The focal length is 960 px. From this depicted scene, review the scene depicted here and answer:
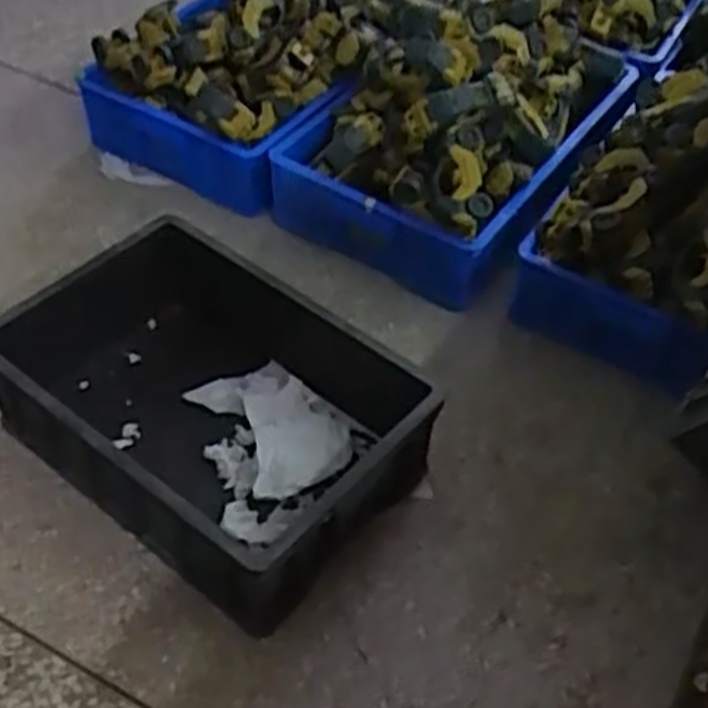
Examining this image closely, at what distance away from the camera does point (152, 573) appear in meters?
1.206

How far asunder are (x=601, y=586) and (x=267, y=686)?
0.441 metres

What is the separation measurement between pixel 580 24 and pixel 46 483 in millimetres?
1364

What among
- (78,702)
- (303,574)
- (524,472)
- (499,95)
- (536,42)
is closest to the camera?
(78,702)

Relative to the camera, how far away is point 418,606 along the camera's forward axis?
3.891ft

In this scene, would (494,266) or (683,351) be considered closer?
(683,351)

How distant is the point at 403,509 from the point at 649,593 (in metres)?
0.332

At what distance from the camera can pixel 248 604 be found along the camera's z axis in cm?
118.2

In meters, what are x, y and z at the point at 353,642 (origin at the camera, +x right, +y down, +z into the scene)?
(-0.001, 0.350, 1.156)

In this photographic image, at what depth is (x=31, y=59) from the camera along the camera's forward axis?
2.464 meters

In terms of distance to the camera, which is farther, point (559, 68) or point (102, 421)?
point (559, 68)

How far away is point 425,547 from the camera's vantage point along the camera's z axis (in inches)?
48.96

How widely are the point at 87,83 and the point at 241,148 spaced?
0.380 meters

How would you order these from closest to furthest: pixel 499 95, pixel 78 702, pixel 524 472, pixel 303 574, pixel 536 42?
pixel 78 702, pixel 303 574, pixel 524 472, pixel 499 95, pixel 536 42

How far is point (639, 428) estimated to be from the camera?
1399 mm

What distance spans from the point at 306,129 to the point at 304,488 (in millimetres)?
747

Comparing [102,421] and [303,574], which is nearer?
[303,574]

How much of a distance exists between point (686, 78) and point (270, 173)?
2.341 feet

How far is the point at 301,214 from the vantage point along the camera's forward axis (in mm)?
1704

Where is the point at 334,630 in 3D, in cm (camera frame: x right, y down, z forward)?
(-2.4, 33.9, 116.6)

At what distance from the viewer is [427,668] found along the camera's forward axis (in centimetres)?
112.8

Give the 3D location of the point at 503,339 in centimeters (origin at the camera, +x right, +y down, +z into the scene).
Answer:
(23.8, -2.2, 152.1)

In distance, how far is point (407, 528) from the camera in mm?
1259
